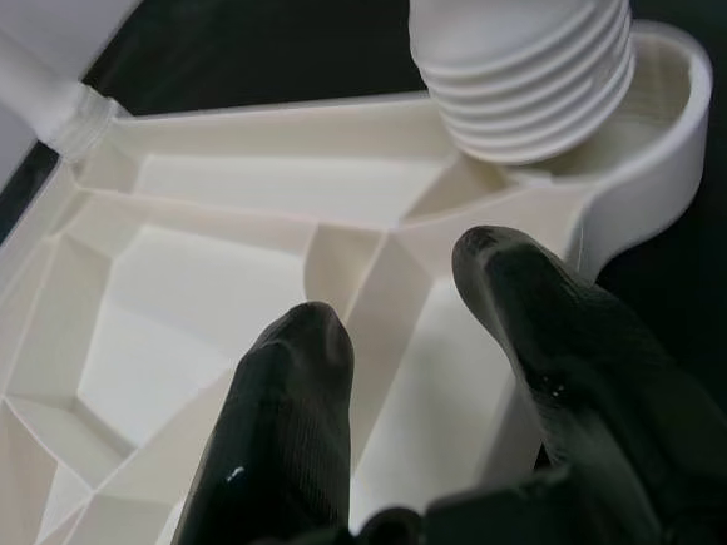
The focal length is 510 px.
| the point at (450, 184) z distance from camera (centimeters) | 16 |
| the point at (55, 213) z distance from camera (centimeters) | 30 |
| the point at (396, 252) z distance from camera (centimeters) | 16 |
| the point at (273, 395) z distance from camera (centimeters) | 7 |
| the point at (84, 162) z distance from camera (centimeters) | 32 |
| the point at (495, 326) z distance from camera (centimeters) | 8 |
